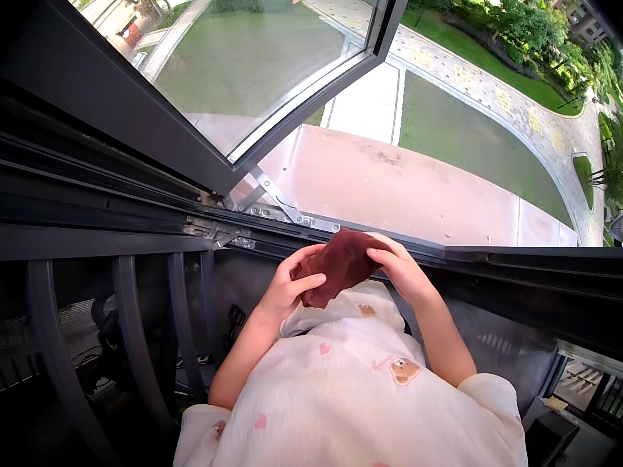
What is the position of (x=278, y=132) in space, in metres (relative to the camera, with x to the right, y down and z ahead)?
(-0.061, -0.186, 0.410)

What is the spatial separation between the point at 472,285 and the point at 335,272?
253mm

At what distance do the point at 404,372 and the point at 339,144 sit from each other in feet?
5.810

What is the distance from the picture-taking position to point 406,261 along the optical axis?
0.949ft

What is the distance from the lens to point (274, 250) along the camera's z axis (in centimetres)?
48.9

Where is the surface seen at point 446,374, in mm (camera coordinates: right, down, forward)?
(199, 208, 267)

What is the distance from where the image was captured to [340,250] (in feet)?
0.978

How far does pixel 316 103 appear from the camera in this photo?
422 mm

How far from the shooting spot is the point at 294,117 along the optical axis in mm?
409

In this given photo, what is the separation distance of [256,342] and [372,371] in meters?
0.181

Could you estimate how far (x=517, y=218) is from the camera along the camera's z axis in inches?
65.67

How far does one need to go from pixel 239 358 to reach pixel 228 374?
0.111 feet

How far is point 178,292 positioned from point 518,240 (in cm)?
260.1

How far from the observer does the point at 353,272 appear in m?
0.324

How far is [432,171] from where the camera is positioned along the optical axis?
173.6cm

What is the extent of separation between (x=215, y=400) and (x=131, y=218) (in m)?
0.320

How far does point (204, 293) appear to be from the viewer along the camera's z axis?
44.4cm

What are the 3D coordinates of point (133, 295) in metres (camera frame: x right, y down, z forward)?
(-0.206, 0.070, 0.214)
